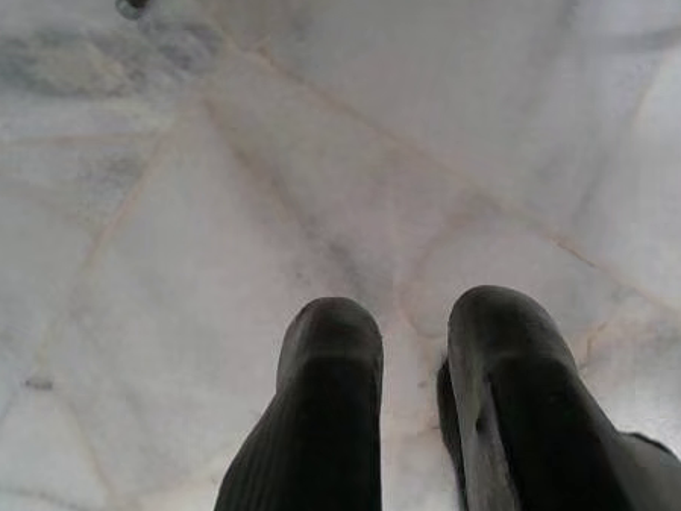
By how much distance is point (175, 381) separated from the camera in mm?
673

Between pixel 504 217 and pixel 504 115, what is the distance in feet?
0.357

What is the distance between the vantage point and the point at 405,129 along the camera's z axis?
652 mm

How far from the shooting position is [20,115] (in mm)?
711

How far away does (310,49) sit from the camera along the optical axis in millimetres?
678

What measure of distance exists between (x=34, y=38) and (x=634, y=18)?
64.6 cm

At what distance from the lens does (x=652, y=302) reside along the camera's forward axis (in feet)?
2.003

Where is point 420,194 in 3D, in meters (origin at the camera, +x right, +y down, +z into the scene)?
(0.084, -0.062, 0.644)

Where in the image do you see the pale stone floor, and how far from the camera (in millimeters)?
(111, 159), 690 millimeters

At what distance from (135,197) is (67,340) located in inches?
6.89

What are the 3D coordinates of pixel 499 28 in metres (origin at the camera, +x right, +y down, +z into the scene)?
(0.168, -0.238, 0.655)

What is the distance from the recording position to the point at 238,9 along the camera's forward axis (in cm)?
68.6

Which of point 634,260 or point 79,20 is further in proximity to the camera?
point 79,20

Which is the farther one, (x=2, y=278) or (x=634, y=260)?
(x=2, y=278)

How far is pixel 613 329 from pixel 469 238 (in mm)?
174

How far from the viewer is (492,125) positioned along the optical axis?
651 mm

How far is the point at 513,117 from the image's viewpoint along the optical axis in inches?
25.55
